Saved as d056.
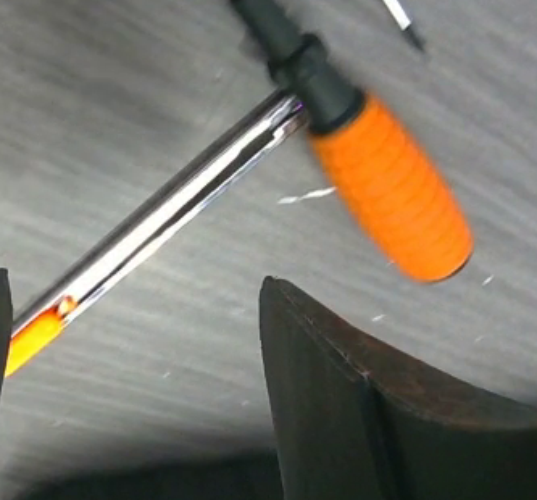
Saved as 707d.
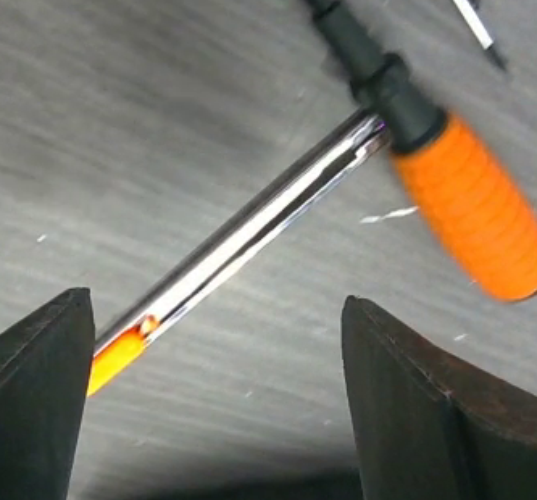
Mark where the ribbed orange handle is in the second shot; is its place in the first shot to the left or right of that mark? Left.
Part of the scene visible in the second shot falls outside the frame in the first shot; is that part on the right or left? Left.
